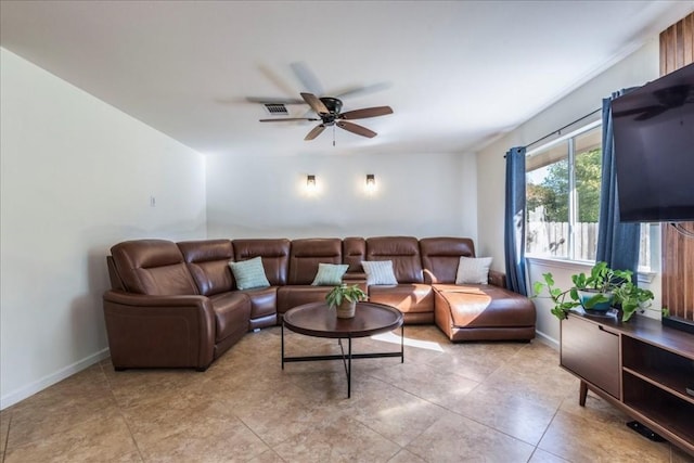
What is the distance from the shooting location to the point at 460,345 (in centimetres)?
311

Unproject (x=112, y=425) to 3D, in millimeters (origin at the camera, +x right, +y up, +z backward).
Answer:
(-1465, -1211, -1879)

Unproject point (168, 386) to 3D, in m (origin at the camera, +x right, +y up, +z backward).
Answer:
(-1.40, -1.21, -2.36)

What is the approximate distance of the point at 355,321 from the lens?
8.11 ft

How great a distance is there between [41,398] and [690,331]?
13.7 feet

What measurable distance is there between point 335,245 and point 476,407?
2914 millimetres

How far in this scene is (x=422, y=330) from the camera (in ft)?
11.9

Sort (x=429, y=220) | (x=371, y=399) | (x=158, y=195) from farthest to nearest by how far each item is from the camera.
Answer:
1. (x=429, y=220)
2. (x=158, y=195)
3. (x=371, y=399)

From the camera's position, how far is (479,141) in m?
4.42

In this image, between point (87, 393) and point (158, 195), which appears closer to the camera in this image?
point (87, 393)

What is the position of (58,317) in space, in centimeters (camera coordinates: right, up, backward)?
(-237, -70, -247)

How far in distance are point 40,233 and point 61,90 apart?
1.21m

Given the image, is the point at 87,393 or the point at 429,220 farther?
the point at 429,220

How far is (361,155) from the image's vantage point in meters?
5.08

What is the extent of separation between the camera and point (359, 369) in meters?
2.59

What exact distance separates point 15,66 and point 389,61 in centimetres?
272

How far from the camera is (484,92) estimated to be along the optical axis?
278 centimetres

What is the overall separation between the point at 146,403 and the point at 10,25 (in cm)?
257

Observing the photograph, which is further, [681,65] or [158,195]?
[158,195]

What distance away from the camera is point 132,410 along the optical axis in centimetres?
204

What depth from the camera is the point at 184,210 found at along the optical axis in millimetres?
4445

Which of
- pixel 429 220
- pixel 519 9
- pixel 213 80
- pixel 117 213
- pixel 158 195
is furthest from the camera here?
pixel 429 220

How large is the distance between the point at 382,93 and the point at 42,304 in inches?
130
